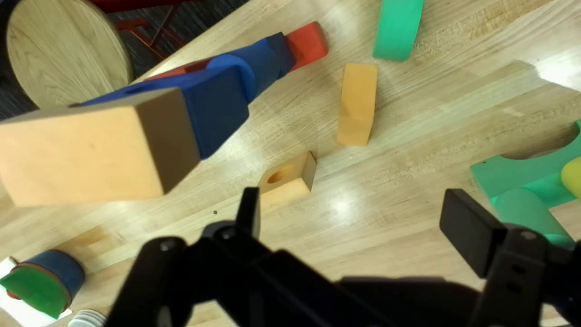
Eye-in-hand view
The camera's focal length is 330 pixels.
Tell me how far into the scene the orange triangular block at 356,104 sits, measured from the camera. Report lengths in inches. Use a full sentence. The z-distance from the camera to the orange triangular block at 356,104 is 14.5 in.
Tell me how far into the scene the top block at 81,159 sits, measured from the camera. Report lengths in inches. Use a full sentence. The z-distance from the camera to the top block at 81,159 is 5.0 in.
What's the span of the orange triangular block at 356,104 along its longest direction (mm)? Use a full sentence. In real life, the orange triangular block at 356,104 is about 96 mm long.
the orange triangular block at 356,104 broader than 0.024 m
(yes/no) Yes.
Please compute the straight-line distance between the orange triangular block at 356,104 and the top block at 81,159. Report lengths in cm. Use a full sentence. Between the orange triangular block at 356,104 and the top block at 81,159, the distance is 29.3 cm.
